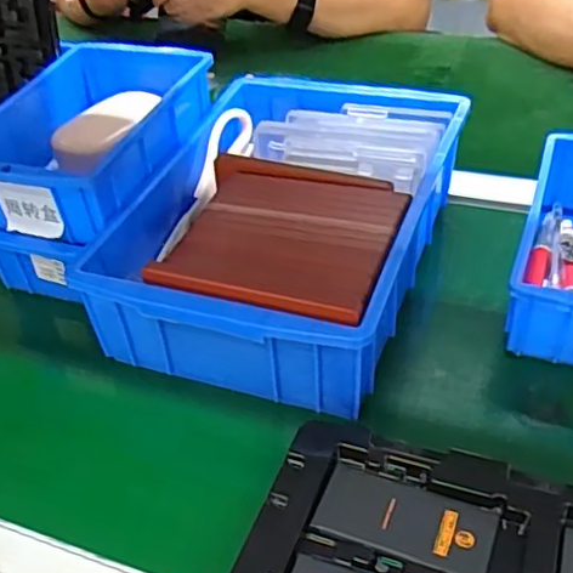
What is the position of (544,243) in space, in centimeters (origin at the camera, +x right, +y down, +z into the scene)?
(19.6, -3.0, 54.9)

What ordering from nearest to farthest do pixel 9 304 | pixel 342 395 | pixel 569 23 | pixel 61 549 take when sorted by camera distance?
1. pixel 61 549
2. pixel 342 395
3. pixel 9 304
4. pixel 569 23

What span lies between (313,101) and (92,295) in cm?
29.2

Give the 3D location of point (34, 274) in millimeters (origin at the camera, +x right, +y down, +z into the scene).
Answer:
(-206, -8, 556)

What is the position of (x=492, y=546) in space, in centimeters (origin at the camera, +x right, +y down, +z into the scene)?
(10.3, 13.2, 34.1)

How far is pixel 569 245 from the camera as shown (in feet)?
1.749

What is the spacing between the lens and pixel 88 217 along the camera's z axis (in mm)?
493

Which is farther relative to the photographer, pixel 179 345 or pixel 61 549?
pixel 179 345

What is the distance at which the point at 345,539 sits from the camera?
0.346m

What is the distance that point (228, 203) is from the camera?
1.681 ft

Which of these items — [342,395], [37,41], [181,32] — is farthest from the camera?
[181,32]

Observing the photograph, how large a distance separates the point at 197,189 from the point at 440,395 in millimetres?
265

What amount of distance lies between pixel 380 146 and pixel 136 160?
184mm

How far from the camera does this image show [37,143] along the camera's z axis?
0.603 m

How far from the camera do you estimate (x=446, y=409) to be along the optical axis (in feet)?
1.473

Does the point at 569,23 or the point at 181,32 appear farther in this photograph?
the point at 181,32

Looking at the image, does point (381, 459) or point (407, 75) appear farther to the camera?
point (407, 75)

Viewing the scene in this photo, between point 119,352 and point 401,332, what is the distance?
20.6 cm

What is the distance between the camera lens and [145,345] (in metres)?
0.472

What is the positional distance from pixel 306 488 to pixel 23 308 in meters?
0.333

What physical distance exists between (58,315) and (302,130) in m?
0.255

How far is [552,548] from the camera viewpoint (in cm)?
33.6

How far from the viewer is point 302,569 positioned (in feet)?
1.088
